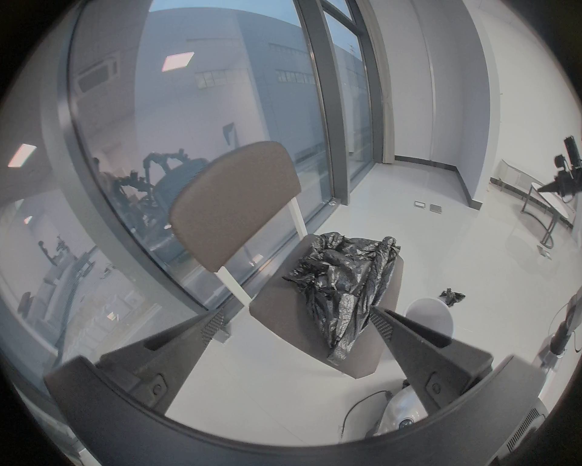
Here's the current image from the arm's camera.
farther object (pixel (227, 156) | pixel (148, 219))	Pixel (148, 219)
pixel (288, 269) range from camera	498 millimetres
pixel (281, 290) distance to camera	442 millimetres
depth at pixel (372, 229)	1176 millimetres
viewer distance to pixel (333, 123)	1068 millimetres
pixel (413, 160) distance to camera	2059 millimetres
